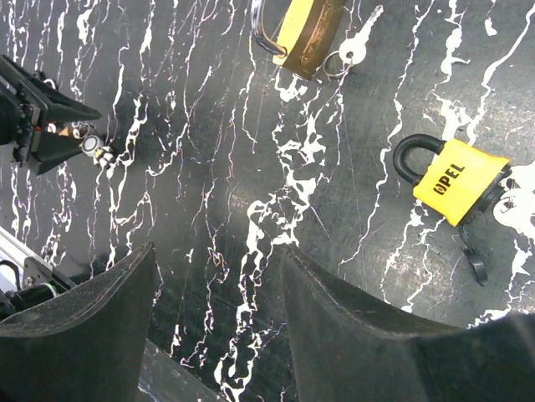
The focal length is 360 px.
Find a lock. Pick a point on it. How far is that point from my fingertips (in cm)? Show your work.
Where the fingertips would meet: at (202, 247), depth ≈ 14.9 cm
Lock: at (459, 188), depth ≈ 22.3 cm
Ahead = object depth - fingertip depth = 22.3 - 14.9 = 7.4 cm
Right of the fingertips ≈ 15.5 cm
Down from the fingertips ≈ -2.7 cm
Distance = √(ahead² + right² + down²) = √(7.4² + 15.5² + (-2.7)²) = 17.4 cm
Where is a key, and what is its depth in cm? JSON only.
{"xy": [353, 48], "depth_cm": 27.9}
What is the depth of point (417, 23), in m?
0.252
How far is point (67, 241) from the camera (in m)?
0.534
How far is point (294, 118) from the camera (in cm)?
31.2
